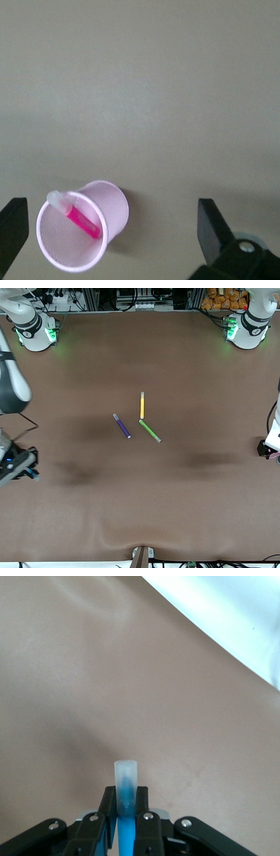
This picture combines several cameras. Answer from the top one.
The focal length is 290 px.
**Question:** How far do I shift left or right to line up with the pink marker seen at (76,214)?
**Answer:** left: 59 millimeters

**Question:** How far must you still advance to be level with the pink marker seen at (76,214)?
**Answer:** 192 millimeters

